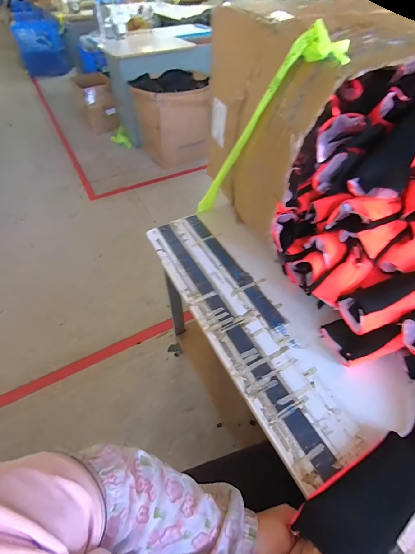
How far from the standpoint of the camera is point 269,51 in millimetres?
522

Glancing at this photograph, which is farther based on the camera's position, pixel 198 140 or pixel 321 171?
pixel 198 140

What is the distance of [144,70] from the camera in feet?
7.239

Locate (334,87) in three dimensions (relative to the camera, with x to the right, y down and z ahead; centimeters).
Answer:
(18.4, -27.3, 40.3)

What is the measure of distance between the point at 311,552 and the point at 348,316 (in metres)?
0.363

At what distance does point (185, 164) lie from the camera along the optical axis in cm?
248.3

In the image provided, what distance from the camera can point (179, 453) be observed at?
1.049m

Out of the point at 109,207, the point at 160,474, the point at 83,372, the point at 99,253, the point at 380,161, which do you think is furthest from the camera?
the point at 109,207

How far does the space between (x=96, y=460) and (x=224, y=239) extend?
0.603 m

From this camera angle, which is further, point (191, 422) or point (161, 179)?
point (161, 179)

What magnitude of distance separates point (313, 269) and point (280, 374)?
225 mm

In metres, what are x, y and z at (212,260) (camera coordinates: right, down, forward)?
(0.013, -0.043, 0.746)

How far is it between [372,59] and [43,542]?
2.092 ft

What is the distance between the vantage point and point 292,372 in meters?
0.547

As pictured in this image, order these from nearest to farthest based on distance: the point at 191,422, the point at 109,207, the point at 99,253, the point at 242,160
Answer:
the point at 242,160 → the point at 191,422 → the point at 99,253 → the point at 109,207

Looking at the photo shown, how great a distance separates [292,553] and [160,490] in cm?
19.0

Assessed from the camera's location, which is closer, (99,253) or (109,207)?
(99,253)

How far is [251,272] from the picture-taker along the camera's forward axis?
28.21 inches

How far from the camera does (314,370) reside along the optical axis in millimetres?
547

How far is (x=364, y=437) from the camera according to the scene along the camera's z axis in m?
0.474

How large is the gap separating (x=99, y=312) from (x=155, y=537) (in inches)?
54.74

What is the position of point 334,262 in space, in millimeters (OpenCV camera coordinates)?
(268, -30, 588)

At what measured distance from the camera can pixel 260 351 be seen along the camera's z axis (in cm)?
57.7
